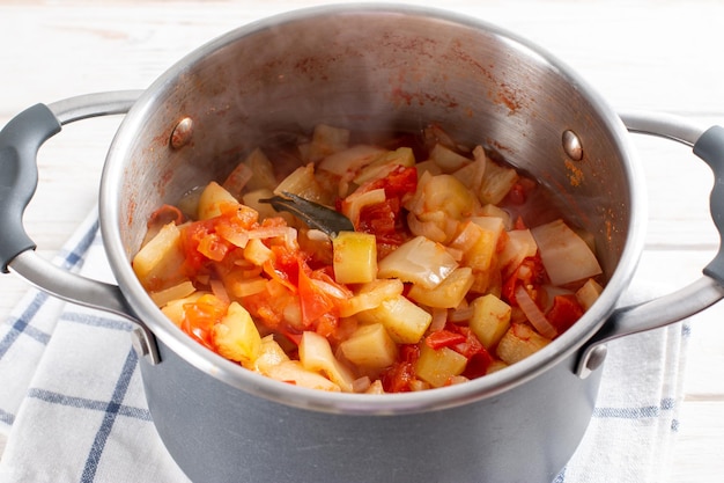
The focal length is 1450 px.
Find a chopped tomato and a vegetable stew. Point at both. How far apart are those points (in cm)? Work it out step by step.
Chopped tomato: at (312, 299), depth ≈ 60.5 cm
Vegetable stew: at (379, 278), depth ≈ 62.2 cm
Gap in the image plane ≈ 2.9 cm
Depth gap = 62.2 - 60.5 = 1.7 cm
Straight-line distance = sqrt(gap in the image plane^2 + depth gap^2) = sqrt(2.9^2 + 1.7^2) = 3.4 cm
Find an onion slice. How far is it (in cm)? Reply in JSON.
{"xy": [534, 314], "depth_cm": 62.3}
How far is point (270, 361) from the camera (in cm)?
58.6
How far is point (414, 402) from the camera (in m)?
0.505
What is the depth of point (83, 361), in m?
0.669
